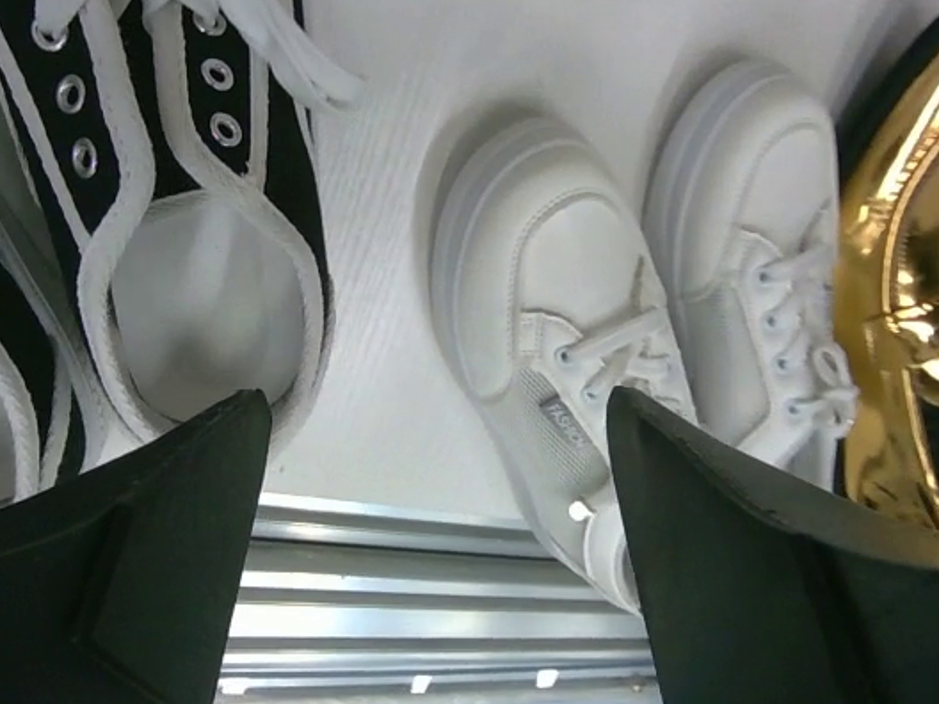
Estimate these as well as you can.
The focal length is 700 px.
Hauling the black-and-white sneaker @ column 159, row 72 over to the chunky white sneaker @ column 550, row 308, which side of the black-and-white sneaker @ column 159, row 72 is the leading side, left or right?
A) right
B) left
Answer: A) right
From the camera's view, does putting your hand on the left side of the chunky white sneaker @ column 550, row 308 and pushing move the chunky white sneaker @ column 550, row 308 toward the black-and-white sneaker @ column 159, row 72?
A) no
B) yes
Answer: A) no
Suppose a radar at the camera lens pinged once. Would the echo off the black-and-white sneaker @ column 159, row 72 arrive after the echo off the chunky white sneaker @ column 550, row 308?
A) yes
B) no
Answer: B) no
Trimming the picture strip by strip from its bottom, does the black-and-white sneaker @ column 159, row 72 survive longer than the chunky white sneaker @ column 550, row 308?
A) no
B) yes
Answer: B) yes
